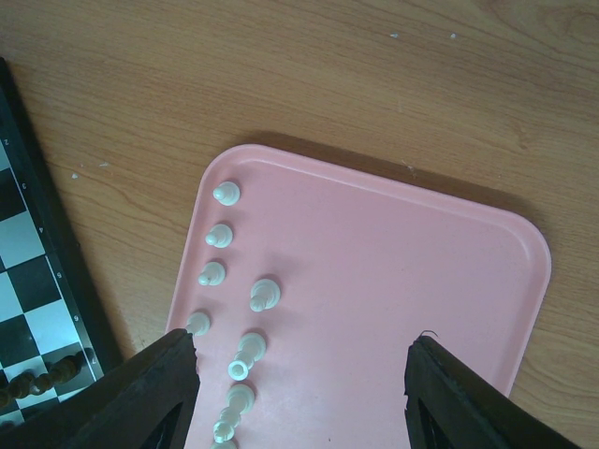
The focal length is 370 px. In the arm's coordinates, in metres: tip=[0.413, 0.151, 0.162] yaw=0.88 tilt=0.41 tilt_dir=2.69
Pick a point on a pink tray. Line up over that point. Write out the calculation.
Pink tray: at (379, 261)
Going straight down, the gripper lands at: (329, 264)
Error right in the picture ≈ 0.033 m
Error up in the picture ≈ 0.003 m
Picture right, in the arm's axes = (cos(yaw), sin(yaw)) = (cos(0.88), sin(0.88)) = (0.637, 0.771)
Picture up, in the arm's axes = (-sin(yaw), cos(yaw)) = (-0.771, 0.637)
Move = error right × picture right + error up × picture up = 0.033 × (0.637, 0.771) + 0.003 × (-0.771, 0.637) = (0.019, 0.027) m
Goal = tip + move = (0.413, 0.151) + (0.019, 0.027) = (0.432, 0.178) m
Length of the move = √(0.019² + 0.027²) = 0.033 m
Lined up before the move (within 0.02 m)? 0.033 ≥ 0.02, so no
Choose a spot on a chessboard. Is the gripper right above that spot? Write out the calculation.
Chessboard: at (52, 320)
Going straight down, the gripper lands at: (329, 264)
Error right in the picture ≈ -0.189 m
Error up in the picture ≈ -0.041 m
Picture right, in the arm's axes = (cos(yaw), sin(yaw)) = (cos(0.88), sin(0.88)) = (0.637, 0.771)
Picture up, in the arm's axes = (-sin(yaw), cos(yaw)) = (-0.771, 0.637)
Move = error right × picture right + error up × picture up = -0.189 × (0.637, 0.771) + (-0.041) × (-0.771, 0.637) = (-0.089, -0.172) m
Goal = tip + move = (0.413, 0.151) + (-0.089, -0.172) = (0.324, -0.021) m
Length of the move = √((-0.089)² + (-0.172)²) = 0.194 m
Lined up (within 0.02 m)? 0.194 ≥ 0.02, so no
